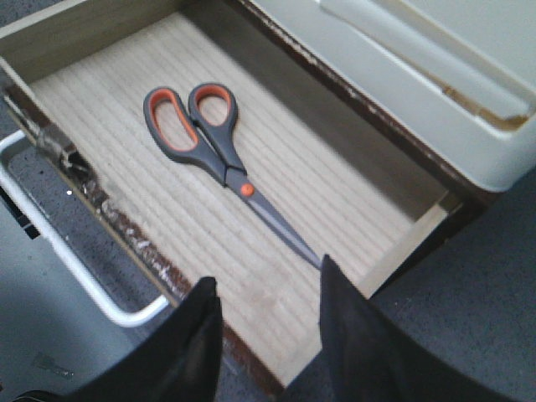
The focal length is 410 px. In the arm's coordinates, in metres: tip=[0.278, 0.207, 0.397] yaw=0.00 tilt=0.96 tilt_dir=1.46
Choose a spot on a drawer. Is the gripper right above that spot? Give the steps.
Drawer: at (82, 62)
Spot straight below the gripper: (245, 370)
Gap right in the image ~ -0.141 m
Gap up in the image ~ 0.250 m
Image right, in the arm's axes = (cos(yaw), sin(yaw)) = (cos(0.00), sin(0.00)) = (1.000, 0.000)
Image up, in the arm's axes = (-sin(yaw), cos(yaw)) = (0.000, 1.000)
Move = gap right * image right + gap up * image up = -0.141 * (1.000, 0.000) + 0.250 * (0.000, 1.000) = (-0.141, 0.250) m
Target = tip + move = (0.278, 0.207) + (-0.141, 0.250) = (0.137, 0.457) m
Length of the move = sqrt((-0.141)**2 + 0.250**2) = 0.287 m
Lined up (within 0.02 m)? 0.287 >= 0.02, so no
